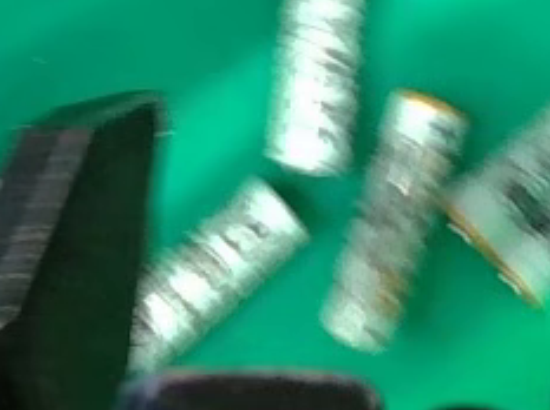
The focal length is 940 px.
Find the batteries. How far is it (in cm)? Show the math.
Position in the image: (395, 215)
Edges: (353, 348), (432, 99)
Apparent size = √((432 − 353)² + (348 − 99)²) = 261 px
True size ≈ 4.8 cm
Distance = focal length × true size / apparent size = 940 × 4.8 / 261 = 17.3 cm
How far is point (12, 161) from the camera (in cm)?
7.6
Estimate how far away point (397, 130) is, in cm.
17.0
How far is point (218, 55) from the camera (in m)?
0.180
